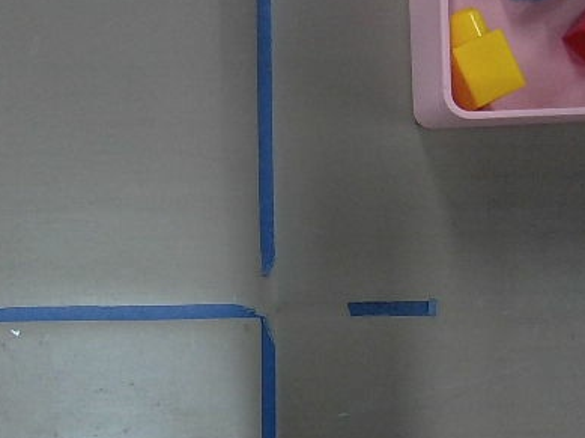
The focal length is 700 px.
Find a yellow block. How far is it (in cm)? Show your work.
Pixel: (484, 59)
Opposite edges: (455, 13), (494, 100)
Size in the image = √((494 − 455)² + (100 − 13)²) = 95 px
Real size ≈ 5.8 cm
Depth = focal length × real size / size in the image = 700 × 5.8 / 95 = 42.7 cm
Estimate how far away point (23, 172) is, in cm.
48.5
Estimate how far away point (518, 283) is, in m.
0.485
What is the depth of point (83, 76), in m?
0.481
